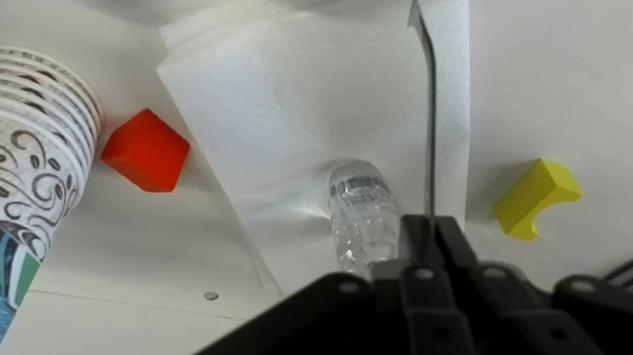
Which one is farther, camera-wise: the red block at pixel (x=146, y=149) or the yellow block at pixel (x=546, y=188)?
the yellow block

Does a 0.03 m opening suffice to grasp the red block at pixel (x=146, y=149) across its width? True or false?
false

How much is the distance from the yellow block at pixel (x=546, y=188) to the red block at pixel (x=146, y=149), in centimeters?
approx. 28.5 cm

